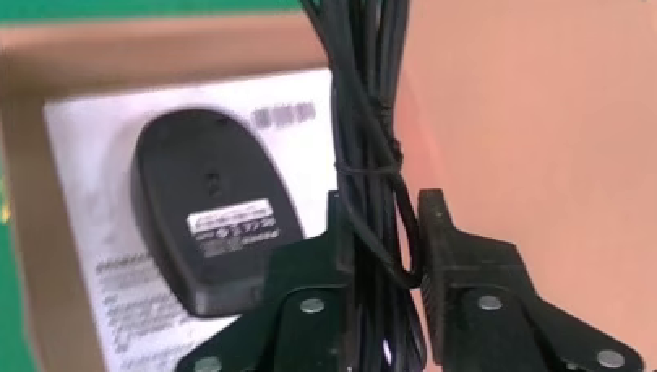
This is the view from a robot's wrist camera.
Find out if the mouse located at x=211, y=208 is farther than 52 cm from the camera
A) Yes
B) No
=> B) No
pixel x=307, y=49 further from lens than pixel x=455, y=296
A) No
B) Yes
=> B) Yes
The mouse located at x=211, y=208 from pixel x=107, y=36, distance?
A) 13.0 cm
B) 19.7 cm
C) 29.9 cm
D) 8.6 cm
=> D) 8.6 cm
